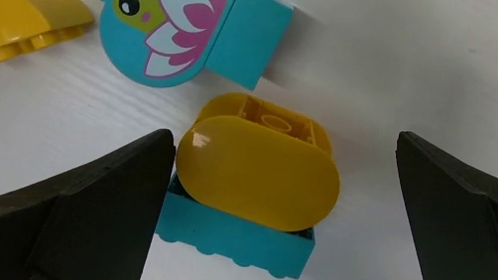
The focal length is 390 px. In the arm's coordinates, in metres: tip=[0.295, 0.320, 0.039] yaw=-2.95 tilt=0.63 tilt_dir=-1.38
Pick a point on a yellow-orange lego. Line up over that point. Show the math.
Yellow-orange lego: at (253, 161)
Spot straight below the gripper: (283, 139)
Error right in the image ≈ -0.010 m
Error up in the image ≈ -0.005 m
Image right, in the arm's axes = (cos(yaw), sin(yaw)) = (cos(-2.95), sin(-2.95)) = (-0.982, -0.190)
Image up, in the arm's axes = (-sin(yaw), cos(yaw)) = (0.190, -0.982)
Move = error right * image right + error up * image up = -0.010 * (-0.982, -0.190) + (-0.005) * (0.190, -0.982) = (0.009, 0.007) m
New position = tip + move = (0.295, 0.320) + (0.009, 0.007) = (0.304, 0.327) m
Distance to move = sqrt(0.009^2 + 0.007^2) = 0.011 m
Lined up already (within 0.02 m)? 0.011 < 0.02, so yes
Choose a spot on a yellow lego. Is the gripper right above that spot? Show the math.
Yellow lego: at (22, 17)
Spot straight below the gripper: (283, 139)
Error right in the image ≈ -0.087 m
Error up in the image ≈ 0.047 m
Image right, in the arm's axes = (cos(yaw), sin(yaw)) = (cos(-2.95), sin(-2.95)) = (-0.982, -0.190)
Image up, in the arm's axes = (-sin(yaw), cos(yaw)) = (0.190, -0.982)
Move = error right * image right + error up * image up = -0.087 * (-0.982, -0.190) + 0.047 * (0.190, -0.982) = (0.094, -0.030) m
New position = tip + move = (0.295, 0.320) + (0.094, -0.030) = (0.389, 0.290) m
Distance to move = sqrt(0.094^2 + (-0.030)^2) = 0.099 m
Lined up (within 0.02 m)? 0.099 >= 0.02, so no
